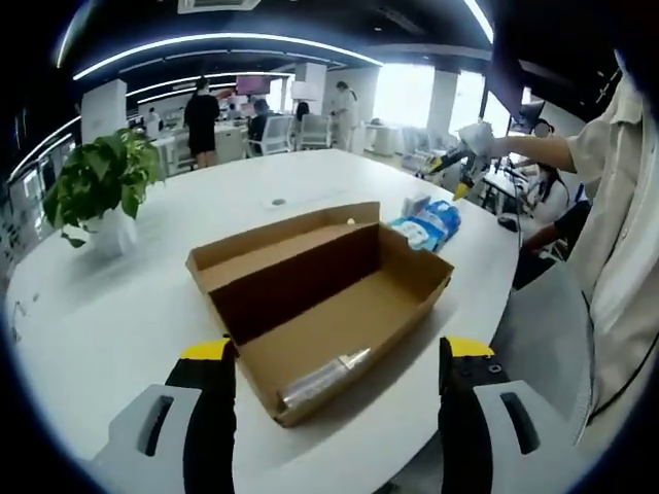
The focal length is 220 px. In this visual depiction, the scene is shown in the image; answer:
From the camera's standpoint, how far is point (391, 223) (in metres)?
0.47

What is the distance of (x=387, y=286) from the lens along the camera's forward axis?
1.202ft

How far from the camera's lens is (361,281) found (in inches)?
14.59

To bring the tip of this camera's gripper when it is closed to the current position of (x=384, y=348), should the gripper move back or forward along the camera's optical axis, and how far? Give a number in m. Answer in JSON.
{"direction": "forward", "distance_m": 0.082}

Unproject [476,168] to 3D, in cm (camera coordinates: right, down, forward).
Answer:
(32.0, -17.8, 40.7)

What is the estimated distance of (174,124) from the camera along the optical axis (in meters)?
3.87

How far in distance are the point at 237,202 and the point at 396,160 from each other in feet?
14.89

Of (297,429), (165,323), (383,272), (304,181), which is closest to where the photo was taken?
(297,429)

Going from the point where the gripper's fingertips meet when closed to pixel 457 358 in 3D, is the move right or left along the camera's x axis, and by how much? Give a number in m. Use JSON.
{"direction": "right", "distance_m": 0.059}

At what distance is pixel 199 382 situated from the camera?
6.0cm

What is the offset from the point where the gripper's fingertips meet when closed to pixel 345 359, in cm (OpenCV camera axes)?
(1.1, 8.0, 10.0)

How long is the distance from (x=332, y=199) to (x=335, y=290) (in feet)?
1.19

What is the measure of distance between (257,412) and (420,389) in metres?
0.20

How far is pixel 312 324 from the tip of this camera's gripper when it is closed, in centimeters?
17.8

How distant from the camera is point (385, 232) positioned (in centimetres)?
36.1

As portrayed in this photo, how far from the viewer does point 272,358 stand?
23.8cm

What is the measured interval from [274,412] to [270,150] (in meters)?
2.82

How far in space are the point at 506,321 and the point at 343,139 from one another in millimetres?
3656

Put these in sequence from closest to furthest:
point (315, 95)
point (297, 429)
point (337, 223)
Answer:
point (297, 429)
point (337, 223)
point (315, 95)

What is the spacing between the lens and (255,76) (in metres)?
2.34

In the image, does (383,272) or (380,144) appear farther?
(380,144)

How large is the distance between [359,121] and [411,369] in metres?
4.29

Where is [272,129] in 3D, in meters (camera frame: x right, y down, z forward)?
(-0.805, -1.430, 2.326)

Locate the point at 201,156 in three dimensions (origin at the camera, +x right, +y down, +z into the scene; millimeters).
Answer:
(-1690, -1095, 2152)

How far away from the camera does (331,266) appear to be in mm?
328

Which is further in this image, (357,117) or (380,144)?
(380,144)

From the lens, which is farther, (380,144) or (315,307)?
(380,144)
